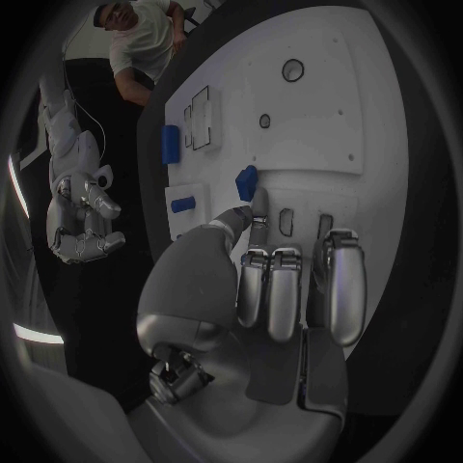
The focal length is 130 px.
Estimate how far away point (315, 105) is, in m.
0.078
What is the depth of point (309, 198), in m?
0.103
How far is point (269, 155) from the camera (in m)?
0.117
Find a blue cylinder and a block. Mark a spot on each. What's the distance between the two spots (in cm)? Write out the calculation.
Blue cylinder: at (171, 135), depth ≈ 19.5 cm
Block: at (246, 182), depth ≈ 11.9 cm
Gap across the image ≈ 15.9 cm
Depth gap = 19.5 − 11.9 = 7.6 cm
Total distance = √(gap across the image² + depth gap²) = √(15.9² + 7.6²) = 17.6 cm
